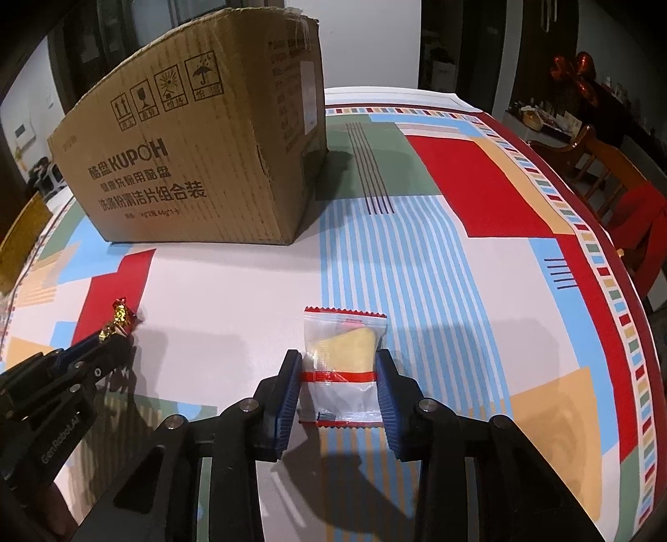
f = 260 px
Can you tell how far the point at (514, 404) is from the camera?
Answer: 4.2 inches
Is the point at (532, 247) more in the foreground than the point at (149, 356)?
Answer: no
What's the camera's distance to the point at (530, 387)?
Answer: 4.3 inches
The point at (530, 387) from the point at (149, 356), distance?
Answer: 9.4 inches
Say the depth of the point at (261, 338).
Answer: 5.5 inches
